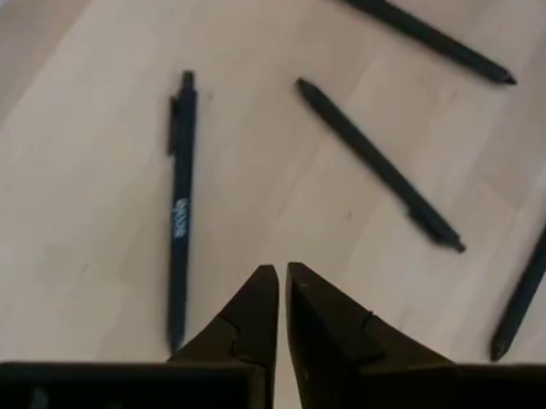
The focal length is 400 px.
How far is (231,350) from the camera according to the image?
2.34 inches

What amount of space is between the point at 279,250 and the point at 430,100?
13.6 cm

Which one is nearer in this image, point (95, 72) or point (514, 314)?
point (95, 72)

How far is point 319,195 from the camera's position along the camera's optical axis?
0.234 meters

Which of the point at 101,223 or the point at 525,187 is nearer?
the point at 101,223

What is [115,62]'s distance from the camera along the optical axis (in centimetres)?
19.5

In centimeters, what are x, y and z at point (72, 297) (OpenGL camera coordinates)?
(-10.0, -4.6, -18.8)

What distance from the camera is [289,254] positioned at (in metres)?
0.228

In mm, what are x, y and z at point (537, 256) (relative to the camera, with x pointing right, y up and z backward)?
(177, -36, -285)

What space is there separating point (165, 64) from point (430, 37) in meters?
0.163

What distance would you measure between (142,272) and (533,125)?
275mm

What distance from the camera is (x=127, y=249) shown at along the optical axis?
0.197 meters

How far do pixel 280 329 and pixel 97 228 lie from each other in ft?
0.455

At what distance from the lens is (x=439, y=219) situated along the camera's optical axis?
0.839 feet

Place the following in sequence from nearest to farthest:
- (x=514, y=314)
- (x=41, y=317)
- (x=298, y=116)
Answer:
(x=41, y=317) → (x=298, y=116) → (x=514, y=314)

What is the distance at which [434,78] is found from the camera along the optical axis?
26.1 centimetres

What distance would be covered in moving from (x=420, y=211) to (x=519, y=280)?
0.097 m

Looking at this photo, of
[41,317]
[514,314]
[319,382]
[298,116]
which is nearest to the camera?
[319,382]

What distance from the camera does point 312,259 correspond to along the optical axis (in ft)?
0.764

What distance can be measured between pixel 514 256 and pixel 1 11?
0.334 meters

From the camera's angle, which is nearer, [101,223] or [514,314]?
[101,223]

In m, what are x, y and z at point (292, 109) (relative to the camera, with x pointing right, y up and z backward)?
(0.010, 0.054, -0.229)

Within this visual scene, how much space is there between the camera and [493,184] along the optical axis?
27.8cm
